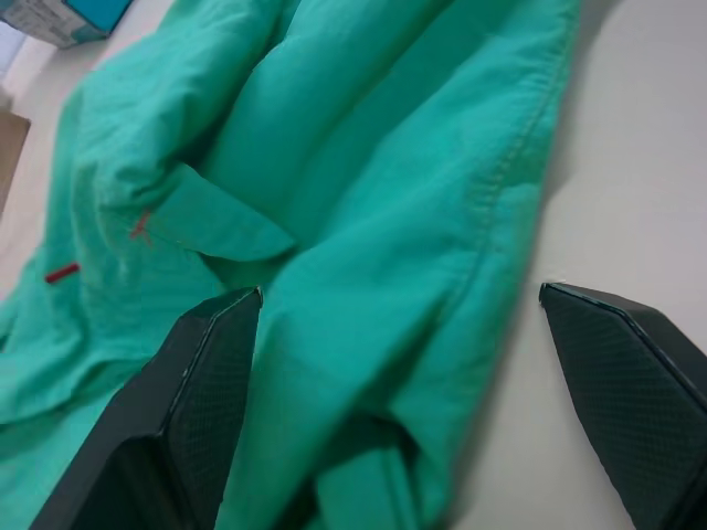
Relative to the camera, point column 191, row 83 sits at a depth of 12 centimetres.
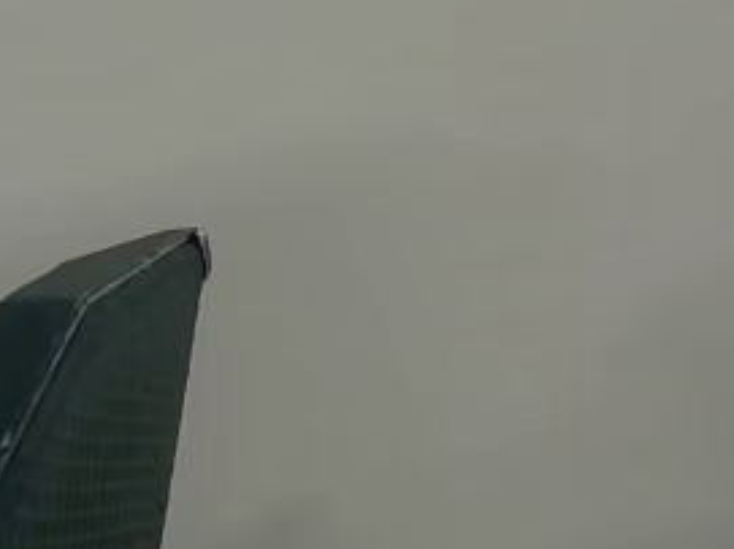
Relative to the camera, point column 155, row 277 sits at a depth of 9 centimetres.
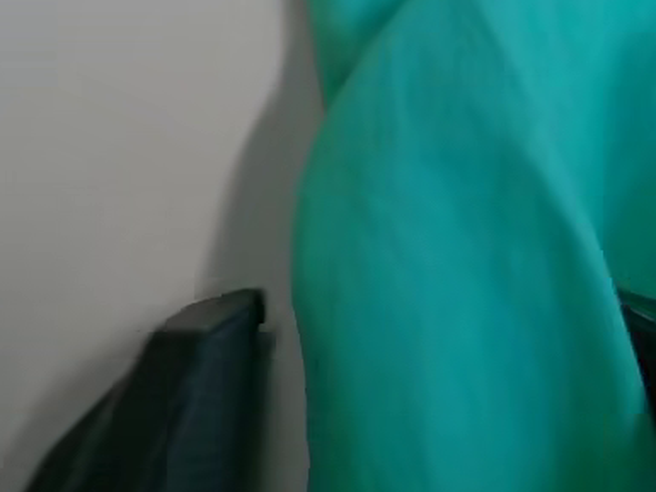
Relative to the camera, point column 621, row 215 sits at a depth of 10 centimetres.
